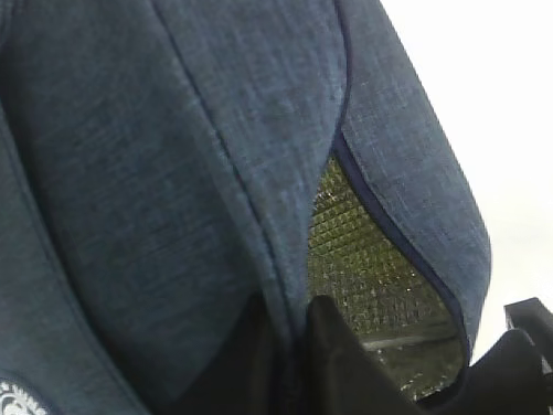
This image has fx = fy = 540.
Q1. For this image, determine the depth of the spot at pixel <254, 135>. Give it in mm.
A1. 102 mm

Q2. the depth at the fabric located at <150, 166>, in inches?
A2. 4.4 in

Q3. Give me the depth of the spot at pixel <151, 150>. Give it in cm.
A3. 11.0 cm

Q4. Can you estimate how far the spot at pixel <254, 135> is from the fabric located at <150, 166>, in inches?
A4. 1.0 in

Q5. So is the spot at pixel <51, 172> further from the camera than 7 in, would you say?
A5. nope

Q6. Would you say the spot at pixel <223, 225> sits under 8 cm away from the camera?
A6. nope

